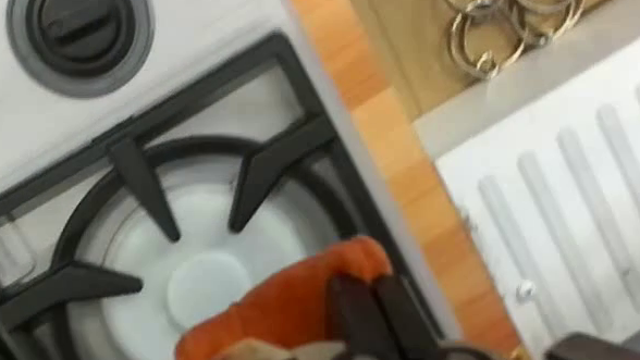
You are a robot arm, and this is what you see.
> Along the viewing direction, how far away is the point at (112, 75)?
~269 millimeters
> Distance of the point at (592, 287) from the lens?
~335 millimeters
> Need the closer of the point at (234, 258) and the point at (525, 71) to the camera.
the point at (234, 258)
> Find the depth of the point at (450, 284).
~323 millimeters
